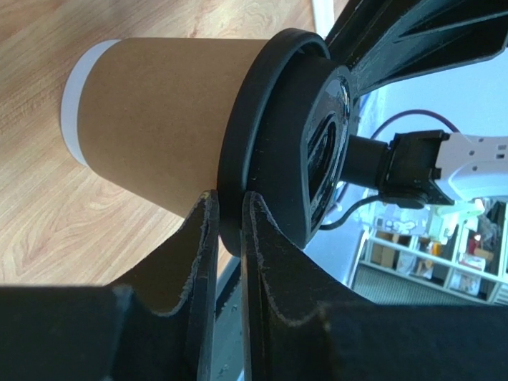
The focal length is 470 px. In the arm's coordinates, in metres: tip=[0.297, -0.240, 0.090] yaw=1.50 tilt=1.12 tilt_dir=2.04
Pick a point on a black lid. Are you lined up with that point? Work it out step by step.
Black lid: at (281, 136)
Spot straight below the gripper: (164, 185)
Error right in the image: about 0.014 m
Error up in the image: about 0.021 m
Image right, in the arm's axes = (cos(yaw), sin(yaw)) = (cos(1.50), sin(1.50)) = (0.071, 0.997)
Image up, in the arm's axes = (-sin(yaw), cos(yaw)) = (-0.997, 0.071)
Move = error right * image right + error up * image up = 0.014 * (0.071, 0.997) + 0.021 * (-0.997, 0.071) = (-0.020, 0.015) m
Target = tip + move = (0.297, -0.240) + (-0.020, 0.015) = (0.277, -0.225) m
Distance to move = sqrt((-0.020)^2 + 0.015^2) = 0.025 m
Lined up (within 0.02 m)? 0.025 >= 0.02, so no
